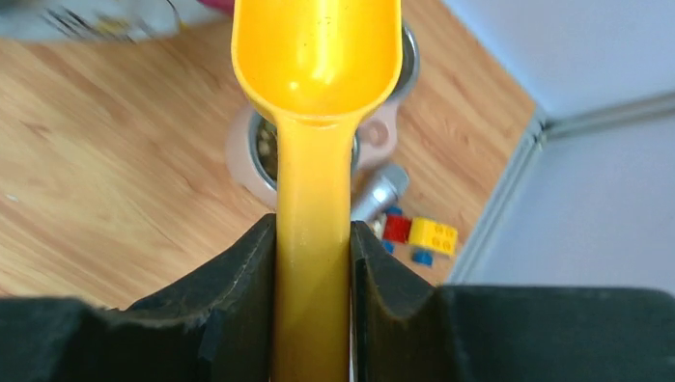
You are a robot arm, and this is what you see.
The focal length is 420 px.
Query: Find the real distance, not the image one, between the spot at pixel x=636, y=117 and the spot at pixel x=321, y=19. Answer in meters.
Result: 0.639 meters
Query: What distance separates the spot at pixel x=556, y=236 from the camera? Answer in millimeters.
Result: 600 millimeters
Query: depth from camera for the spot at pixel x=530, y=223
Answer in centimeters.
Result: 65.7 centimeters
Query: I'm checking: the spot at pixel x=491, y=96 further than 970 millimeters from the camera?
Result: No
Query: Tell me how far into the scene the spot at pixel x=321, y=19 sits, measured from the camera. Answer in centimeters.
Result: 15.8 centimeters
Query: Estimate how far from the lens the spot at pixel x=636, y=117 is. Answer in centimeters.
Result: 61.1 centimeters
